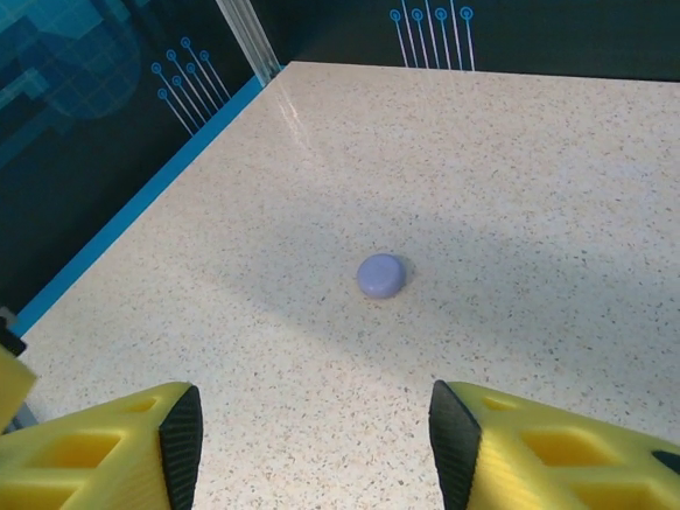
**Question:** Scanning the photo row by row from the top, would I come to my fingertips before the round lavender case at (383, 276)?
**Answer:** No

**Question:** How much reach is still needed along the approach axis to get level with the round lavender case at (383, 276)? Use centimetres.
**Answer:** 32.9

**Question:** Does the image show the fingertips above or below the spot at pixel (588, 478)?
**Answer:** Above

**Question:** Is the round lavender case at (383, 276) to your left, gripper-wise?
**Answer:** No

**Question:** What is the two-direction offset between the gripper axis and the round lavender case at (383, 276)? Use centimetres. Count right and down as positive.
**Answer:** (7.3, 17.0)

